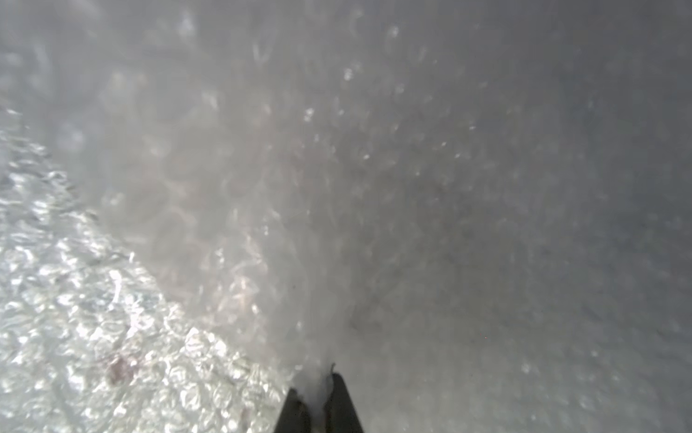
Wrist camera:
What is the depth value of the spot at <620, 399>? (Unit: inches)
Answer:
5.6 inches
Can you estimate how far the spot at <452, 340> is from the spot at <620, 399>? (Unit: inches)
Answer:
3.2 inches
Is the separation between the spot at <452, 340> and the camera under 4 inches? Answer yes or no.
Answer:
no
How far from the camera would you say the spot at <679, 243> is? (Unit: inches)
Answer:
5.3 inches
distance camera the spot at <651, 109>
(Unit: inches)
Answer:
4.9 inches
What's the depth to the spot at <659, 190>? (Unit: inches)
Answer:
5.1 inches
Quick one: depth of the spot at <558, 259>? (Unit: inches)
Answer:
5.0 inches
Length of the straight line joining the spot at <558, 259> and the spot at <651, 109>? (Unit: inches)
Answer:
2.4 inches
